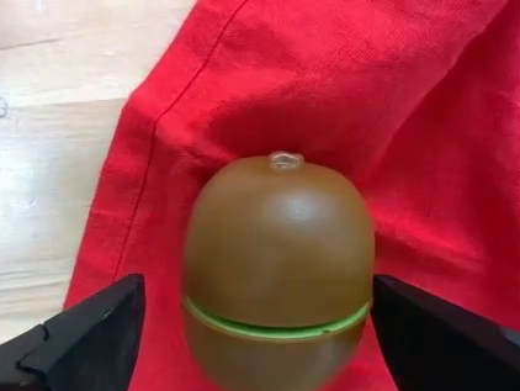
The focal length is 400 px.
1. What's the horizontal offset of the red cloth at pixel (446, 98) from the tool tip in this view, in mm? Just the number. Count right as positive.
52
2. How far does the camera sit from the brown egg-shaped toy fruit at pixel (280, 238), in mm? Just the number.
88
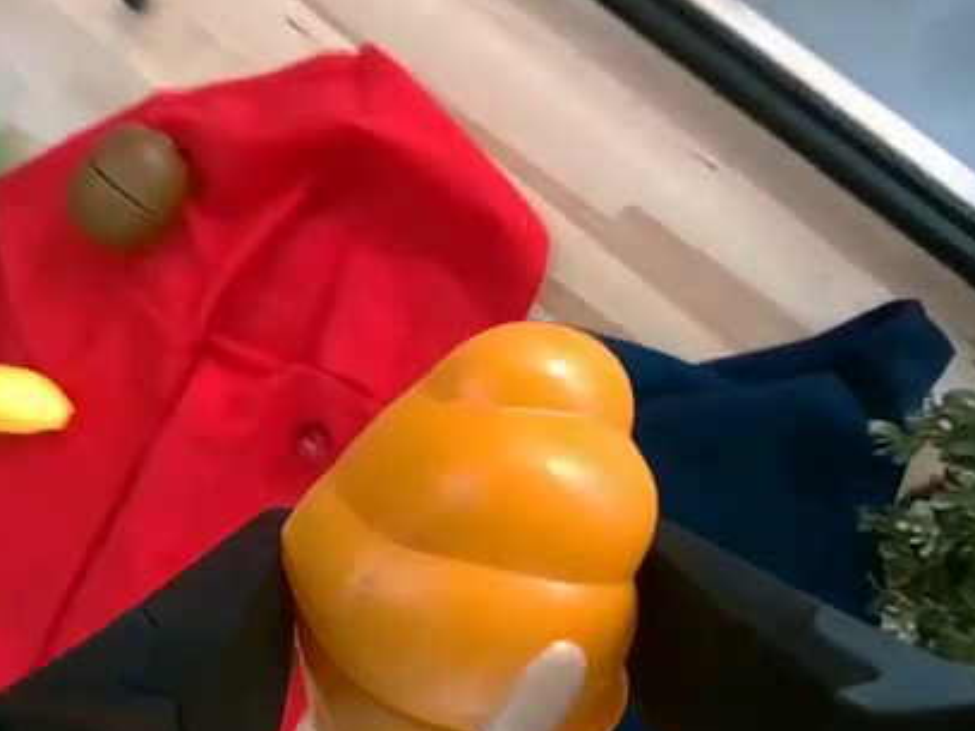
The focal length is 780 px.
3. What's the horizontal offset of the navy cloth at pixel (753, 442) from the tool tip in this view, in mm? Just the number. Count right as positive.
165
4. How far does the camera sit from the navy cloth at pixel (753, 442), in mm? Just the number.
375
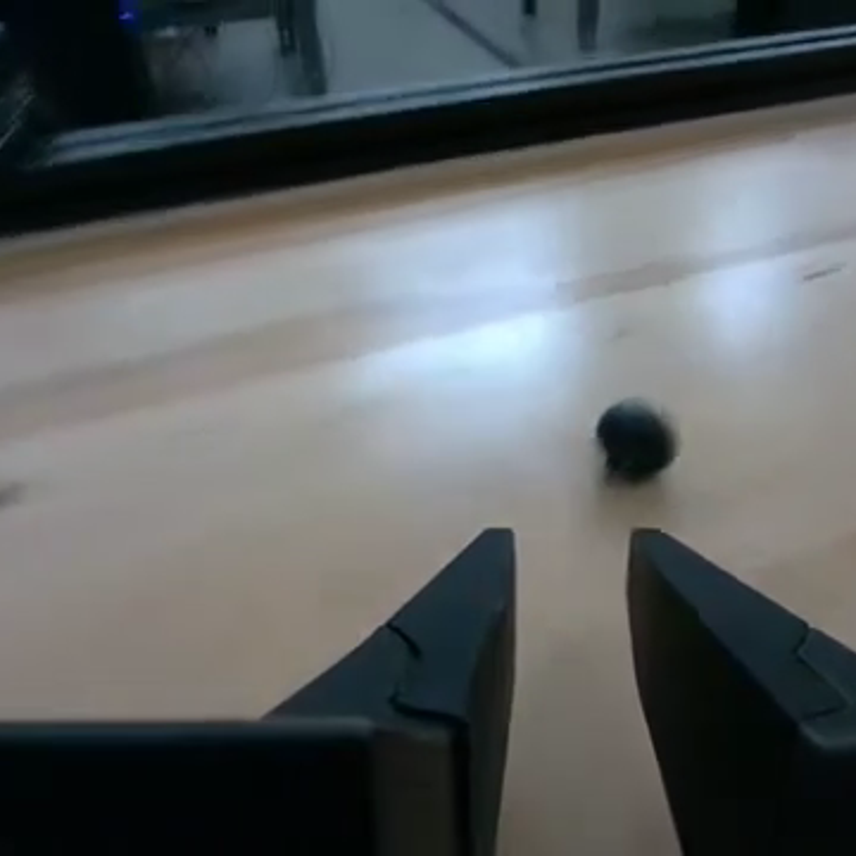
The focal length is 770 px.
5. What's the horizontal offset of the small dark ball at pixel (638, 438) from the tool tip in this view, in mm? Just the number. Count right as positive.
13
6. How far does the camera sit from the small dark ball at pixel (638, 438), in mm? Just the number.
146
